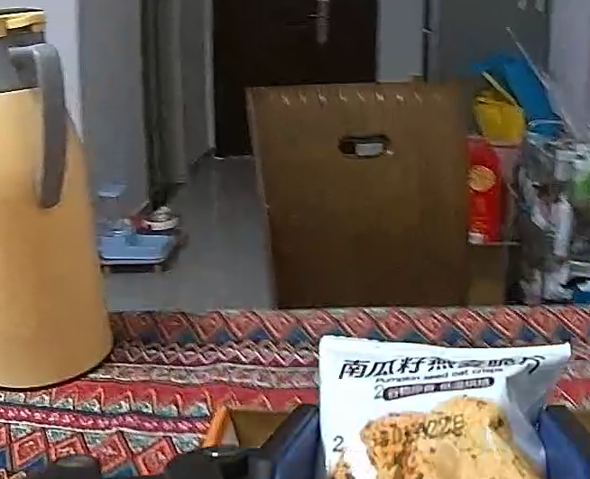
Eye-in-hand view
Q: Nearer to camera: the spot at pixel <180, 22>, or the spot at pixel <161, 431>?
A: The spot at pixel <161, 431> sits closer.
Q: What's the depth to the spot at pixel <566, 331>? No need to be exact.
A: The camera is 0.60 m from the spot at pixel <566, 331>.
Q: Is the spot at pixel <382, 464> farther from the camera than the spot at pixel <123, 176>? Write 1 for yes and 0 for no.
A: 0
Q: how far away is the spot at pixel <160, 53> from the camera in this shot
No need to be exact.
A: Around 3.73 m.
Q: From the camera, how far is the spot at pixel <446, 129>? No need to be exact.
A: Roughly 1.17 m.
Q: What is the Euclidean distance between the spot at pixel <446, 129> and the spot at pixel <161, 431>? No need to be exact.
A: I get 0.85 m.
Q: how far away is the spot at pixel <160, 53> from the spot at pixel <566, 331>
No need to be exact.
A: Roughly 3.50 m in a straight line.
